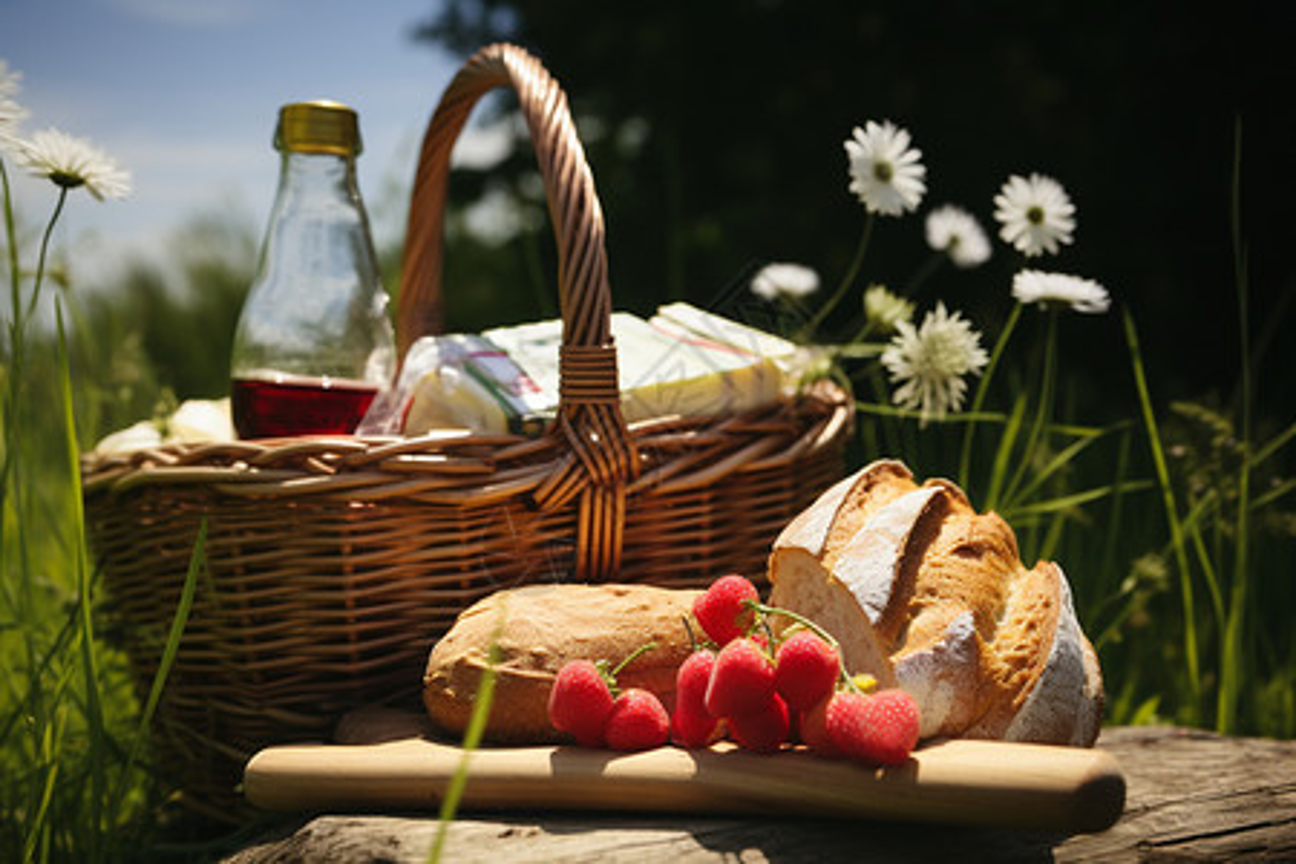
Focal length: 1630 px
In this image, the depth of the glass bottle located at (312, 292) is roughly 0.884 m.
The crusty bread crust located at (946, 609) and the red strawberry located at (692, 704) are 0.111 m apart.
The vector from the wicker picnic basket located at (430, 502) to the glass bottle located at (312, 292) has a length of 0.190 m.
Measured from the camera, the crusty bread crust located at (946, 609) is 0.668 m away.
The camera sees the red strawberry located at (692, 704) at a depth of 0.660 m.
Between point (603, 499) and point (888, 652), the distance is 0.169 m.
